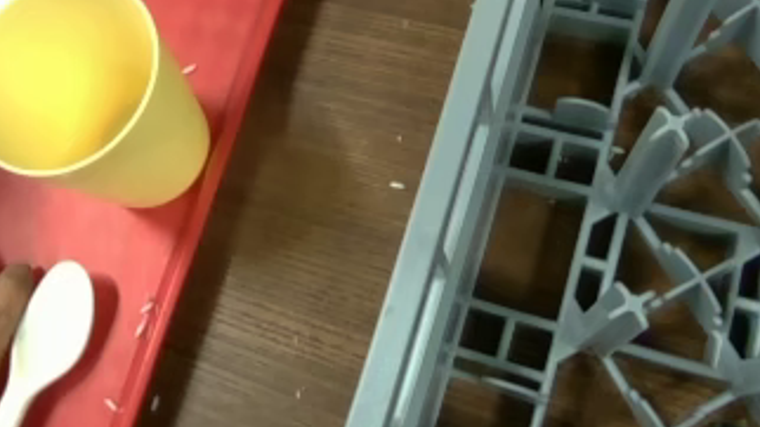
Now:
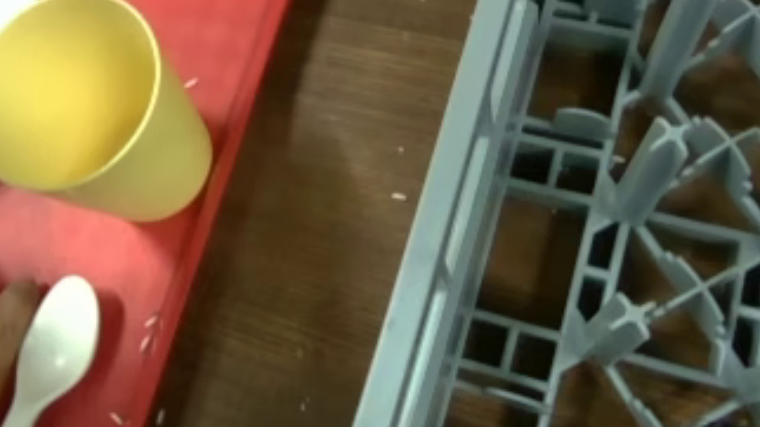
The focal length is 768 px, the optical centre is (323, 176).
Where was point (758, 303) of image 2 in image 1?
[756, 295]
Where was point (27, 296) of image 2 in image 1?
[22, 280]
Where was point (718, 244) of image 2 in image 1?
[717, 235]
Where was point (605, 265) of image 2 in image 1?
[603, 255]
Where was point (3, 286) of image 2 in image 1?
out of view
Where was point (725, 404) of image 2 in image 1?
[721, 396]
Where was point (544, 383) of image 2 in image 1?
[540, 373]
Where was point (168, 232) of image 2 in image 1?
[165, 218]
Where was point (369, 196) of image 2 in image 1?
[367, 185]
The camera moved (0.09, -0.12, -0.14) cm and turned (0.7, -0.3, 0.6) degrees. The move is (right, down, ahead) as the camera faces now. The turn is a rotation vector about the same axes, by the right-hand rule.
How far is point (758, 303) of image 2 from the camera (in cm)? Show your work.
In image 1: (756, 295)
Lens distortion: small
Corrected for the turn = (756, 295) rotated by (-0.7, 0.3, -0.6) degrees = (763, 300)
Parallax in x = 763 − 758 = 5 px, too small to triangulate
Depth ≈ 26.5 cm
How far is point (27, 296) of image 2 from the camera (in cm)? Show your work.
In image 1: (22, 280)
Lens distortion: small
Corrected for the turn = (22, 280) rotated by (-0.7, 0.3, -0.6) degrees = (27, 292)
Parallax in y = 292 − 296 = -4 px, too small to triangulate
Depth ≈ 33.1 cm
